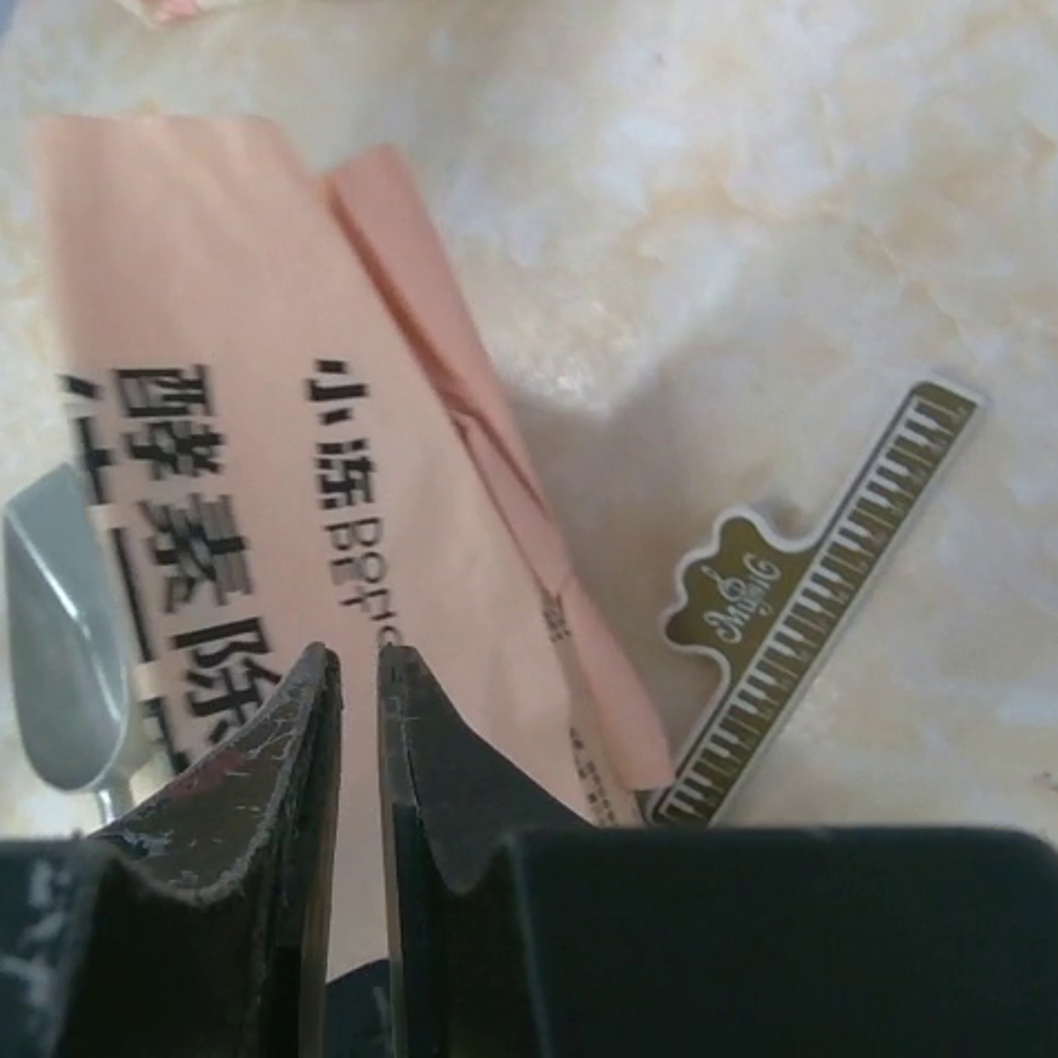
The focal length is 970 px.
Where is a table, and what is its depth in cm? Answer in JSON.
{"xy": [1003, 212], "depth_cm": 24.6}
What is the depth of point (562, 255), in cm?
31.7
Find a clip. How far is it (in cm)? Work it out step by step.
Position in the image: (814, 580)
Endpoints: (711, 543), (843, 627)
Span in pixels = √((843 − 711)² + (627 − 543)²) = 156 px
Actual span ≈ 4.3 cm
Depth = focal length × actual span / span in pixels = 970 × 4.3 / 156 = 26.7 cm
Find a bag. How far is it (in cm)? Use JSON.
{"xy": [223, 279], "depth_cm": 19.8}
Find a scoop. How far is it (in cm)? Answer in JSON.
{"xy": [61, 633], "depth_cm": 44.8}
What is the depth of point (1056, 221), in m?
0.24
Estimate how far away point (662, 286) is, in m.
0.30
